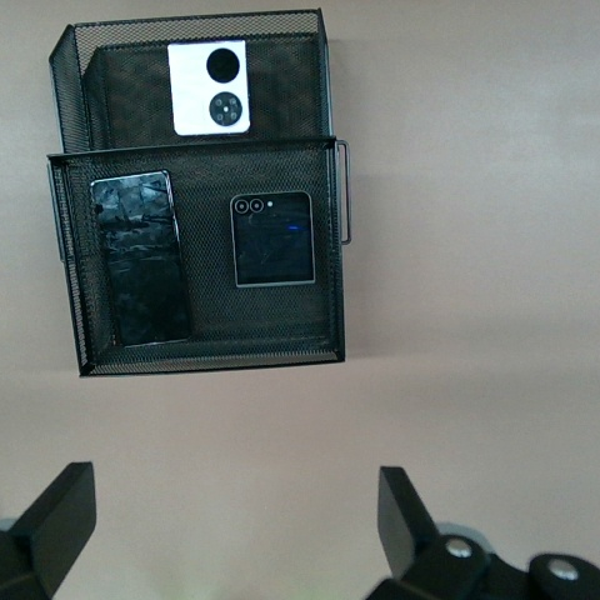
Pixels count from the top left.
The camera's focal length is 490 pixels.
1. What's the left-right separation from the fingertips to the lavender-white phone seen at <211, 88>, in centimetres? Digits only. Count left as positive.
+4.6
2. How far to the side of the end effector does the black flip phone seen at <271, 238> lie, in centimetres? Digits only. Count left as positive.
-1.2
3. The gripper should point straight at the slab phone seen at <140, 258>. How far must it move in each in-plane direction, in centimetres? Digits only. Count left and up as positive.
+10.8, +6.7
4. How far in front of the end effector tip, along its axis, is the black flip phone seen at <271, 238>, in centimetres? Digits only.
27.7
5. Along the gripper's forward direction, how far do the fingertips have left to the lavender-white phone seen at <211, 88>, in centimetres? Digits only.
33.5
6. Tell me how far into the scene the slab phone seen at <140, 258> sits, measured from the camera. Answer in centimetres. Digits only.
44.2
